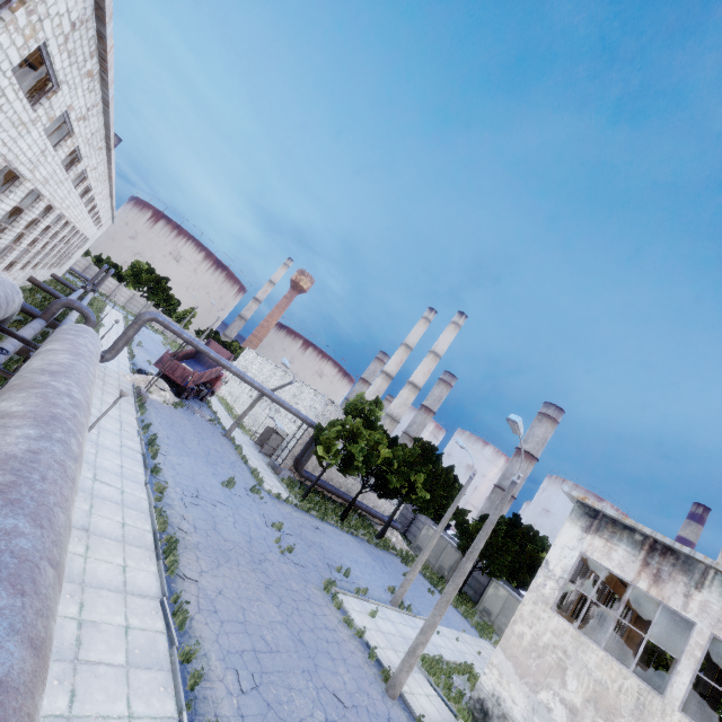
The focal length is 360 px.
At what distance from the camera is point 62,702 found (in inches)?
237

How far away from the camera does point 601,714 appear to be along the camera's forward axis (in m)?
12.1

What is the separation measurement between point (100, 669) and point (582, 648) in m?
15.4

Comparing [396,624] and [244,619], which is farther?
[396,624]

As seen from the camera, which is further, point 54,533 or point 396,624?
point 396,624

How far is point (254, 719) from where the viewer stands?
26.6ft

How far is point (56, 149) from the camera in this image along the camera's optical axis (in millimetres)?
14062

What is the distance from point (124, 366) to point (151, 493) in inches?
808

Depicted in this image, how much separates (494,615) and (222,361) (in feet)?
104

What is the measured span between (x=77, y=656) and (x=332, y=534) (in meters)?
20.1

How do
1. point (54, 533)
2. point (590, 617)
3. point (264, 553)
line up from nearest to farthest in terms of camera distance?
point (54, 533), point (264, 553), point (590, 617)

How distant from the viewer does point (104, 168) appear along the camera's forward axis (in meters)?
23.0

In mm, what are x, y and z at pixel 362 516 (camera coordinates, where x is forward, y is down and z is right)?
(38344, 16476, 180)

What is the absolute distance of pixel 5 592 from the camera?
1.04 meters

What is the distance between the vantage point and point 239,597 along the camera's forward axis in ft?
38.8

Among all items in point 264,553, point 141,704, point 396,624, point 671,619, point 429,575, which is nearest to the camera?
point 141,704

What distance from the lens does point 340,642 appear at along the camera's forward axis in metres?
13.4

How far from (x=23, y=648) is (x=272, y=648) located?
40.9 feet

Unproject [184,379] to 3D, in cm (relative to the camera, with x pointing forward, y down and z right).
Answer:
(3019, 156, -1476)

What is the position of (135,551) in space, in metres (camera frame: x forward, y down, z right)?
(10.55, 5.55, -6.58)

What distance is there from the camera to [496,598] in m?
32.5

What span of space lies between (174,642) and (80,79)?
16.1 m

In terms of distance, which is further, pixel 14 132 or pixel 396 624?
pixel 396 624
